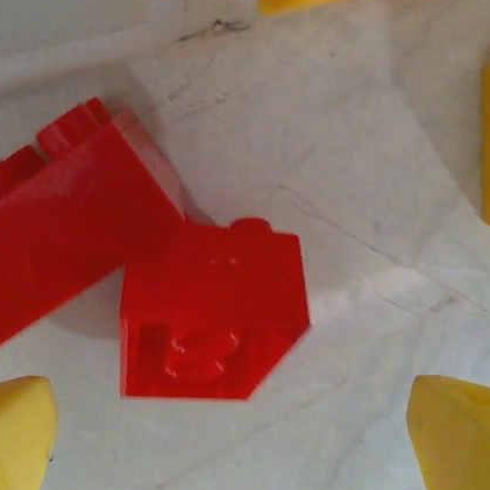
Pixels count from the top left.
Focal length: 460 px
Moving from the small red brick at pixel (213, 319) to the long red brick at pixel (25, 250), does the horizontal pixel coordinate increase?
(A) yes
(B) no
(B)
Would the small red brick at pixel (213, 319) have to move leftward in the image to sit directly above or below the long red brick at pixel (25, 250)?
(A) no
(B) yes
(B)
